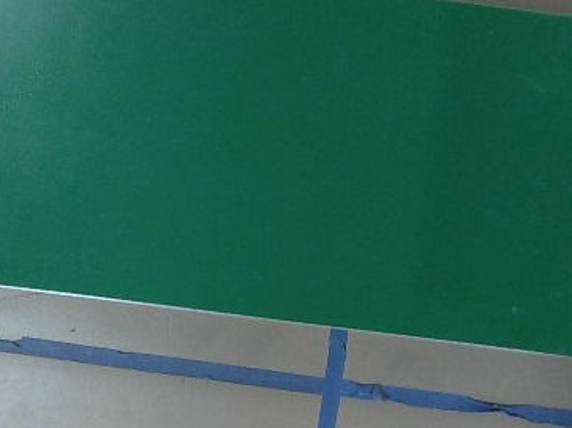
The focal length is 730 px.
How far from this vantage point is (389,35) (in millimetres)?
329

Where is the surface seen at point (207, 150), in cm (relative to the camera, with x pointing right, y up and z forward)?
(-3.5, 2.8, 32.6)

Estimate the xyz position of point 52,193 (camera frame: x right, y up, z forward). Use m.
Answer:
(-0.104, 0.009, 0.322)

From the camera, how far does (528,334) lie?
33.6cm

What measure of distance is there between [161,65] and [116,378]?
179 mm

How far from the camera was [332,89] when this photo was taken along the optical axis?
0.33m

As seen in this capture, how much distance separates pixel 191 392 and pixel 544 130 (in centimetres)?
22.6

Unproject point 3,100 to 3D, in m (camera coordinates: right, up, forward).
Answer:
(-0.125, 0.051, 0.321)

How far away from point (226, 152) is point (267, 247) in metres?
0.05

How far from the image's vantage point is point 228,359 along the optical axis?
15.86 inches

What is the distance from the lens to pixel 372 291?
33.0 centimetres

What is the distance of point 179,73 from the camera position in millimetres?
325

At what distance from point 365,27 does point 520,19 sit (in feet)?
0.22

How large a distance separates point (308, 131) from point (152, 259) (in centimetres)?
9.0

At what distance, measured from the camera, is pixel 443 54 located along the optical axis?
0.33 metres

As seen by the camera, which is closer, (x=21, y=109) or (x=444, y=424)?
(x=21, y=109)

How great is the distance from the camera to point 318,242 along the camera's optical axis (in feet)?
1.08

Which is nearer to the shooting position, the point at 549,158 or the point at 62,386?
the point at 549,158

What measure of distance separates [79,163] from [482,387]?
25.0 cm

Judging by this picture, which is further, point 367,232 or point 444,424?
point 444,424

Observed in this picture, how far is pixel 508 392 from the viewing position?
0.41 meters
